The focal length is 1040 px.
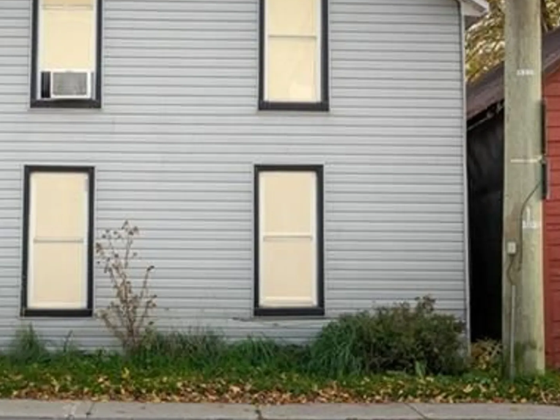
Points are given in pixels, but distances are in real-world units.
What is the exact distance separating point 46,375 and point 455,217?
19.9ft

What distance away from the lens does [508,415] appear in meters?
11.1

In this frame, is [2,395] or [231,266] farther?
[231,266]

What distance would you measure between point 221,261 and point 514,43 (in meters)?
4.96

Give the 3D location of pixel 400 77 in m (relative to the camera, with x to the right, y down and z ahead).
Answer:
(1.69, -1.87, 14.86)

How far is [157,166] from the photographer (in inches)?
567

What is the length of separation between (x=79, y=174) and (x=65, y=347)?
2.36 meters

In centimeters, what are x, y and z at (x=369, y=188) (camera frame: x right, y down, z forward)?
(123, -31, 1479)

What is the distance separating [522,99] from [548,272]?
10.8 ft

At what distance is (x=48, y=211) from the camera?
46.7 ft

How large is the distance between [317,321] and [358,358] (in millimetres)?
1245

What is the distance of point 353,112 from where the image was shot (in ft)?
48.5

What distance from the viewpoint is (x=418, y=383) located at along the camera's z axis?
12.6m

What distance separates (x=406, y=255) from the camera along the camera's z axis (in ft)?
48.7

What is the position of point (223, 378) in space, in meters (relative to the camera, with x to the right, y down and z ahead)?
(-0.71, 2.04, 12.88)

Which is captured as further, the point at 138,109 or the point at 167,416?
the point at 138,109

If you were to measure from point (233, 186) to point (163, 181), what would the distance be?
974 millimetres

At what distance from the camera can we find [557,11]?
88.8ft

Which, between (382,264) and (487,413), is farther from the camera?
(382,264)

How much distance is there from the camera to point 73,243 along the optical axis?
1427 centimetres

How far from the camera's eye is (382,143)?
1481 centimetres
